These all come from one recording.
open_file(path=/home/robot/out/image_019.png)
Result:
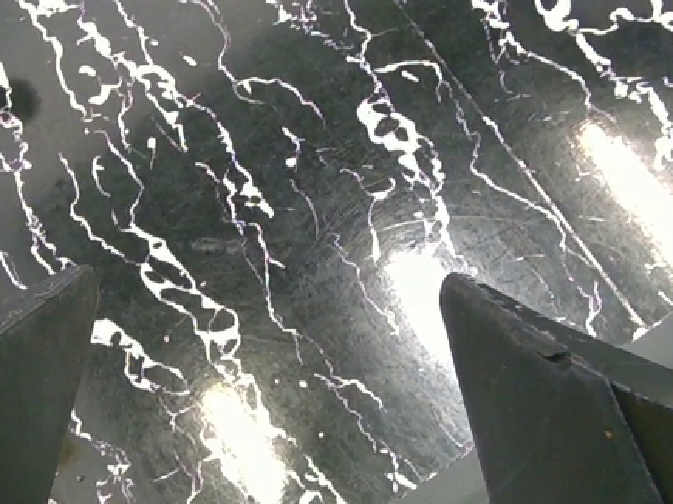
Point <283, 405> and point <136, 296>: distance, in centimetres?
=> 11.0 centimeters
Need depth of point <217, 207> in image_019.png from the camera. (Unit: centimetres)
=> 36.7 centimeters
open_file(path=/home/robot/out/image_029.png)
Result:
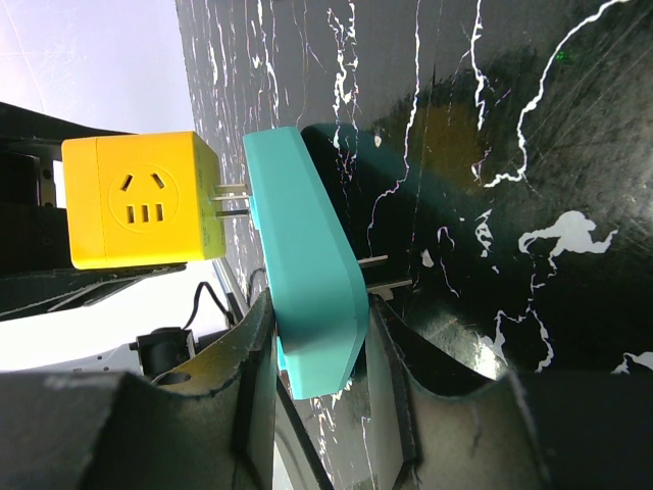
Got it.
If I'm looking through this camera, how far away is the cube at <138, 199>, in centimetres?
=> 17.6 centimeters
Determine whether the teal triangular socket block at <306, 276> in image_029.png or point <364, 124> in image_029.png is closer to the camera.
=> the teal triangular socket block at <306, 276> in image_029.png
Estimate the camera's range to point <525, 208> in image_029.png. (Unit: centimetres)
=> 9.6 centimeters
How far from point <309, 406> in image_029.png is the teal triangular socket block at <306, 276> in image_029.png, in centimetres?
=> 24.5 centimeters
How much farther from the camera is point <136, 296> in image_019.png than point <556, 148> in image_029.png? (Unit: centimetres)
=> 27.6 centimeters
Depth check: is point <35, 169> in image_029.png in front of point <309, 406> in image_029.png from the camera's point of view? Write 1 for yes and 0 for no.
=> 1
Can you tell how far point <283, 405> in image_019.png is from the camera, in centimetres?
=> 35.5 centimeters
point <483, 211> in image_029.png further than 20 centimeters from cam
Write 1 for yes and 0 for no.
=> 0
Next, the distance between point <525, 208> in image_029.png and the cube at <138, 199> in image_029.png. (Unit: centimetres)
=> 15.5 centimeters
